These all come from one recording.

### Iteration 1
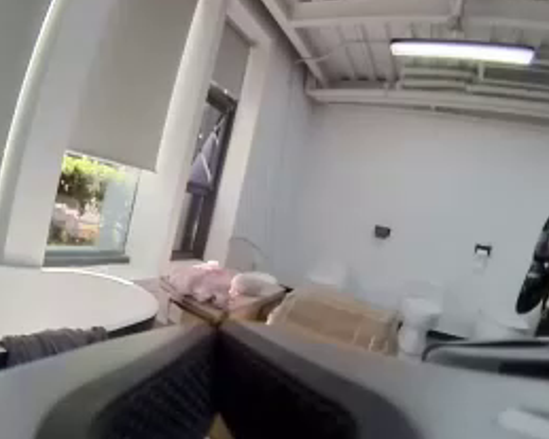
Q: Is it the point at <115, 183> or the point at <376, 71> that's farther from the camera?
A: the point at <376, 71>

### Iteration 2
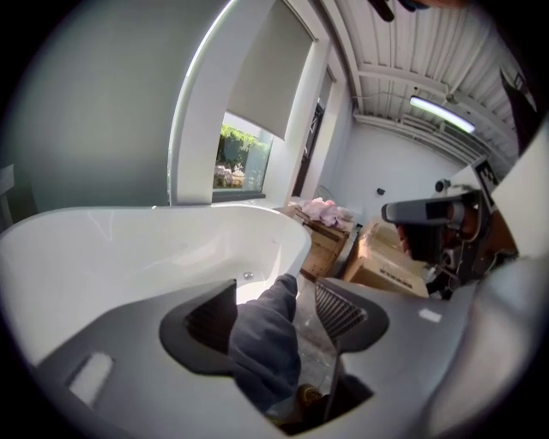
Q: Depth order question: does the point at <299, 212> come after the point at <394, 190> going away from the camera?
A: nope
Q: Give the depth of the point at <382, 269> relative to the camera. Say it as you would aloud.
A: sixty-three centimetres
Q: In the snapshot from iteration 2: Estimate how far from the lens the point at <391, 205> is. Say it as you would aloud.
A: twelve centimetres
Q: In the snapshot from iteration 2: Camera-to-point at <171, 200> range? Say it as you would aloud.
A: sixty-one centimetres
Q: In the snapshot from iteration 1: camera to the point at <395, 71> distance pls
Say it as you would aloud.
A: three hundred forty-eight centimetres
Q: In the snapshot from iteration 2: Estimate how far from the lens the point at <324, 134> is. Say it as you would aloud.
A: one hundred seventy-three centimetres
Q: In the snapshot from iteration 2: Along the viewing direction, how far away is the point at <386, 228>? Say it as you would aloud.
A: eighty-eight centimetres
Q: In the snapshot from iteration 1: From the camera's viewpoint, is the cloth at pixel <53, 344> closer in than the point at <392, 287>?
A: yep
